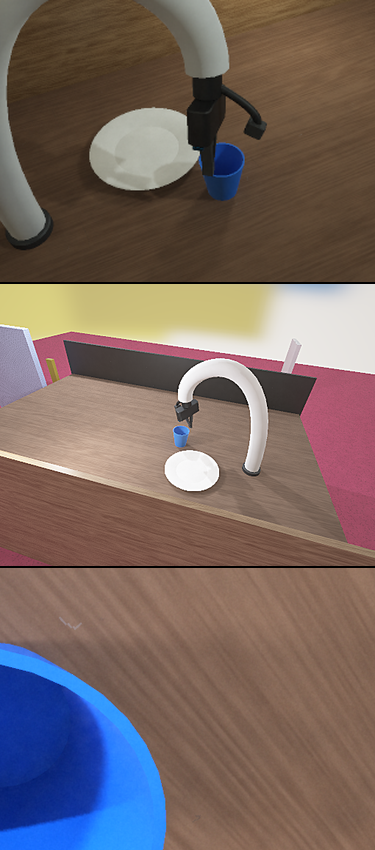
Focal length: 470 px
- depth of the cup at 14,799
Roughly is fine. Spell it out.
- seven inches
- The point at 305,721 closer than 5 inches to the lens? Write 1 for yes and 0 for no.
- 0
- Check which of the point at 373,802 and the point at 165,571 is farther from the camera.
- the point at 373,802
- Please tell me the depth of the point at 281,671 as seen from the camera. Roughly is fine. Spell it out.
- nine inches
